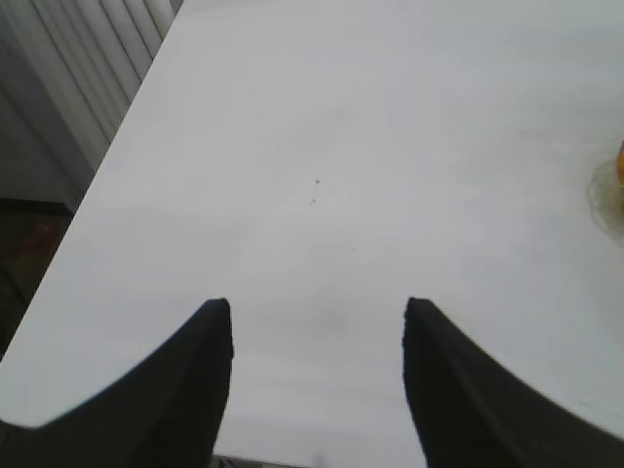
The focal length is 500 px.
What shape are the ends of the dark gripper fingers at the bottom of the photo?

They taper to narrow, blunt tips.

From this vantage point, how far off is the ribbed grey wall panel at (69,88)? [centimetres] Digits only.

85.1

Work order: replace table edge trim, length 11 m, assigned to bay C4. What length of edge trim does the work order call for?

The work order calls for 11 m of edge trim.

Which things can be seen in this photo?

White tabletop, two dark gripper fingers, ribbed grey surface, partly visible round item

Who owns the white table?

Can't tell from the photo

